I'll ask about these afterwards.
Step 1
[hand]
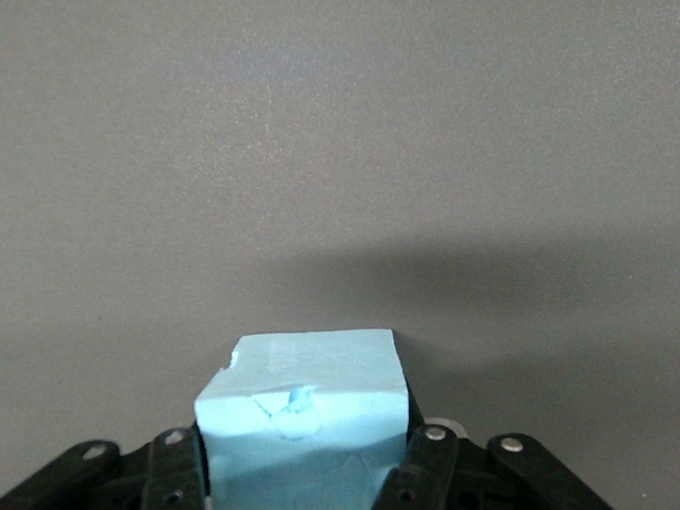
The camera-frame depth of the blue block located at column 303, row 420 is 0.116 m.
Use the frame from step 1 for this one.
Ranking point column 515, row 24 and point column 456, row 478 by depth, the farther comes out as point column 515, row 24.
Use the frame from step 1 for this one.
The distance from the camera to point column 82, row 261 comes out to 0.168 m.
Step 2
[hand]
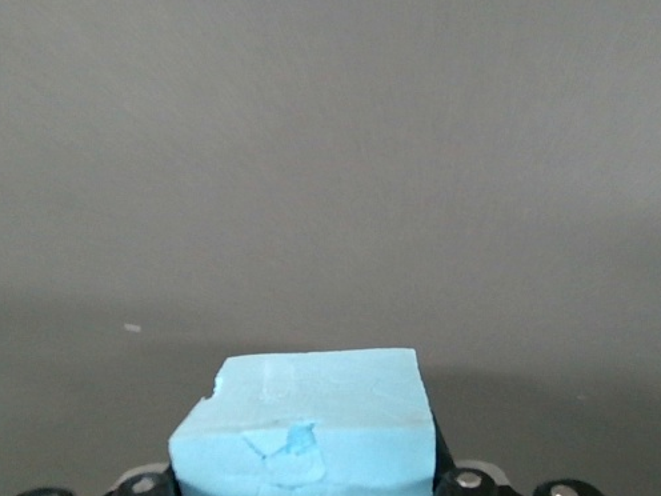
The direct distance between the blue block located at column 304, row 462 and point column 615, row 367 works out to 0.213 m.
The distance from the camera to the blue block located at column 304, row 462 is 0.116 m.
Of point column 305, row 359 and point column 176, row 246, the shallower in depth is point column 305, row 359.
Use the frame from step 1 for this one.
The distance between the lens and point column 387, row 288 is 0.162 m.
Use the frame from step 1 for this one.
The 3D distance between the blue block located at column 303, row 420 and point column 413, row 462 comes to 0.033 m.
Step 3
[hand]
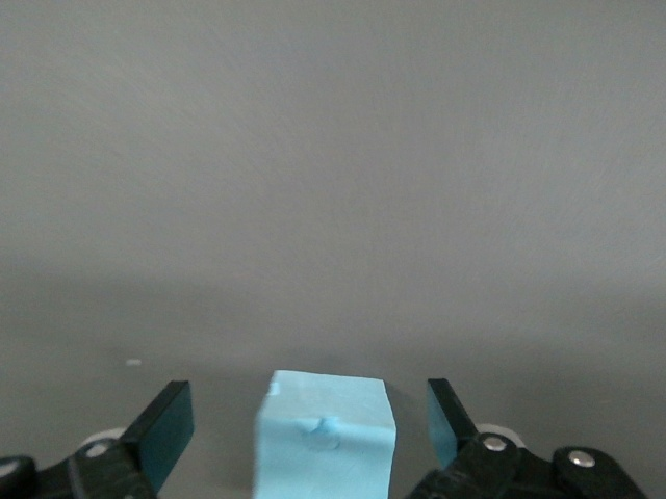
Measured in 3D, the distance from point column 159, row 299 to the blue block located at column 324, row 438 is 0.124 m.
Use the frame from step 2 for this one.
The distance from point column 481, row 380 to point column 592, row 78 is 0.163 m.
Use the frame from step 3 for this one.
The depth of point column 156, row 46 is 0.225 m.
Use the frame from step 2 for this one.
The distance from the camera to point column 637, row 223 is 0.255 m.
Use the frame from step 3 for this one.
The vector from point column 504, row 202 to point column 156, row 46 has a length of 0.216 m.
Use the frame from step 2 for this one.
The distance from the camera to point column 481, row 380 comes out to 0.266 m.
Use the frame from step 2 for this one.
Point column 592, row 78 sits 0.252 m from the camera.
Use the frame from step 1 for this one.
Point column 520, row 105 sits 0.149 m from the camera.
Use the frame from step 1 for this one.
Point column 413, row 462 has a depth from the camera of 0.099 m.
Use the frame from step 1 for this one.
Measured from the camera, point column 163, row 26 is 0.153 m away.
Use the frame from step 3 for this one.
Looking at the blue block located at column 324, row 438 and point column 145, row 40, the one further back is point column 145, row 40.
